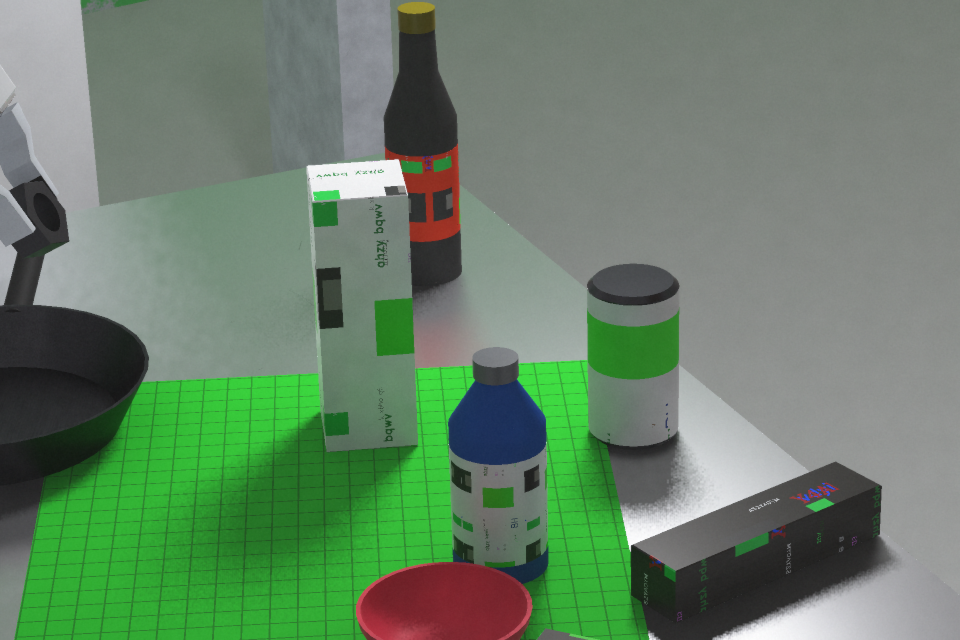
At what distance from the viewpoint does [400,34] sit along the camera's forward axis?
7.035 feet

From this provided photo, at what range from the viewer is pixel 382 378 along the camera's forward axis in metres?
1.928

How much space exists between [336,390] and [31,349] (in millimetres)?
292

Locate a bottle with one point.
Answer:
(499, 471)

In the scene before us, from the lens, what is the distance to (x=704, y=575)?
1723mm

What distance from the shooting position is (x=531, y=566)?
1772 mm

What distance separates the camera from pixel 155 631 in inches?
68.13

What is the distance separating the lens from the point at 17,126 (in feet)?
5.061

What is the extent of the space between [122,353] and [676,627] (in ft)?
1.766

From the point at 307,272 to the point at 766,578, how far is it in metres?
0.622

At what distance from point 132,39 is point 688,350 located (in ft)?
5.540

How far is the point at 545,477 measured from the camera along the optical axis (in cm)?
176.2

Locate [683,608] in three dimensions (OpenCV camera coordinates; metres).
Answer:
(0.131, 0.186, 1.721)

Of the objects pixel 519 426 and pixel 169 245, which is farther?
pixel 169 245

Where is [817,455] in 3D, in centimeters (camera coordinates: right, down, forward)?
(43.7, 17.5, 346.1)

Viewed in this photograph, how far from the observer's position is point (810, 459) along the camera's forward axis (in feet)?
11.323

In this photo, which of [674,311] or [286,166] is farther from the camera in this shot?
[286,166]

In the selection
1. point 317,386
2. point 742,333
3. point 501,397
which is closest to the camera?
point 501,397
